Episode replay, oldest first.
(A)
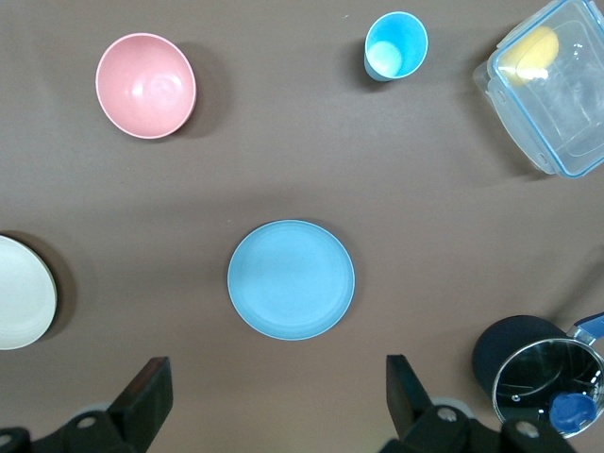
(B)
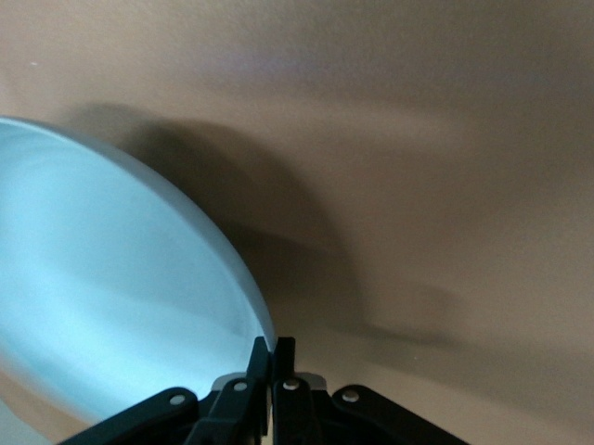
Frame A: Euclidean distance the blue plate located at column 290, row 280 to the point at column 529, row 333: 375 mm
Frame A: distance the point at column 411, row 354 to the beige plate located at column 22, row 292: 650 mm
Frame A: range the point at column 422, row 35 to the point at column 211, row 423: 703 mm
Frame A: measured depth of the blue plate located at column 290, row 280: 593 mm
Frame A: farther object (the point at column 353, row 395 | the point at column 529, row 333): The point at column 353, row 395
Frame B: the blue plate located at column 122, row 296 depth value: 181 mm
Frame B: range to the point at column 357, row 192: 133 mm
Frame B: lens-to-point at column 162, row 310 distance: 177 mm
